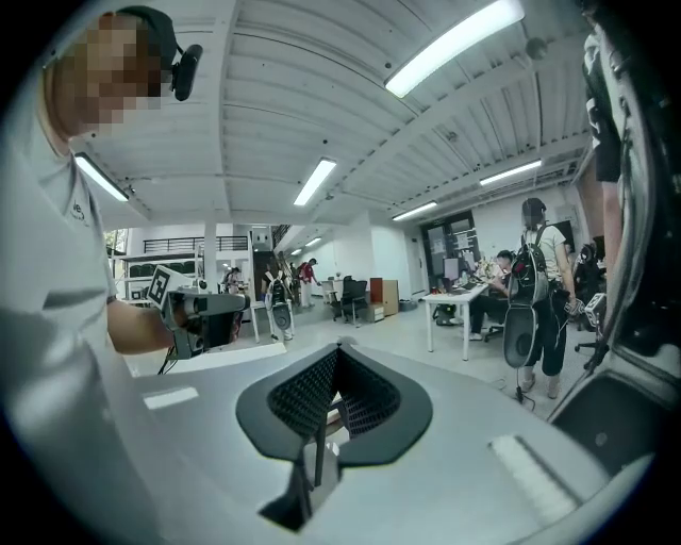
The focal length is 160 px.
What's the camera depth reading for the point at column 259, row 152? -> 5.8 ft
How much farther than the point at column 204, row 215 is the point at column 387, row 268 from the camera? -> 4.3 ft
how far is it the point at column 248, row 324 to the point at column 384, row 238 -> 13.0 ft
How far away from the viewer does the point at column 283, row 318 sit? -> 8.5 ft
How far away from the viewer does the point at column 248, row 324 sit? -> 10.4 ft
